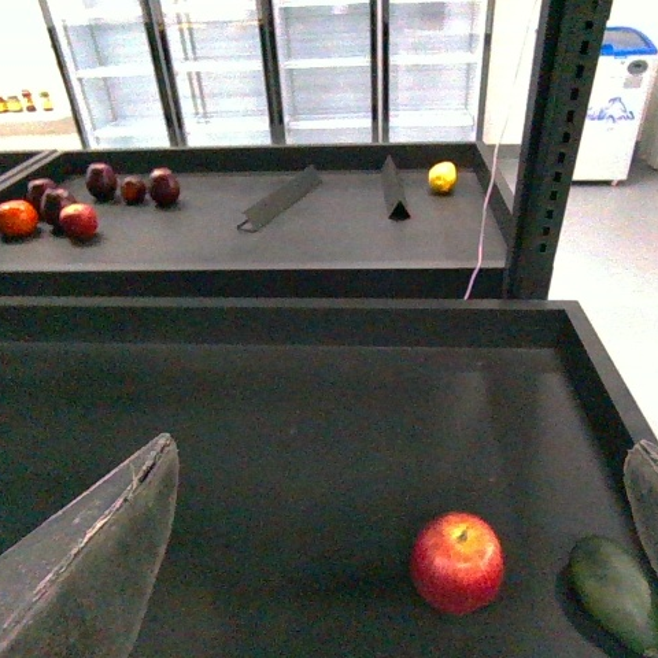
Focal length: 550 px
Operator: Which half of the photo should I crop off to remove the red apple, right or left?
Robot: right
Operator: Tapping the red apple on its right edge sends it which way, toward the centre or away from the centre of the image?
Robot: toward the centre
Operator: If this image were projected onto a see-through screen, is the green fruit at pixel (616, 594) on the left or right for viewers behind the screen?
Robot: left
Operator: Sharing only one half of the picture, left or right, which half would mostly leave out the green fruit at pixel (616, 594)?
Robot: left
